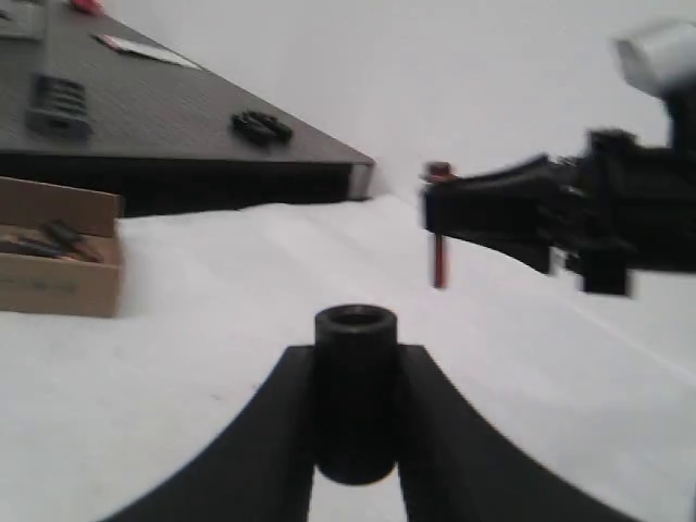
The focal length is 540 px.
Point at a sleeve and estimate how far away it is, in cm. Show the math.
Position in the image: (356, 408)
Edge pixels: (350, 485), (357, 305)
Size in the image = sqrt((357 - 350)**2 + (485 - 305)**2) = 180 px
True size ~ 3.6 cm
Depth = focal length * true size / size in the image = 540 * 3.6 / 180 = 10.8 cm
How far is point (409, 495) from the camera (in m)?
0.101
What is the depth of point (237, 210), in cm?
81.7
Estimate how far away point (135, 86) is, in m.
0.964
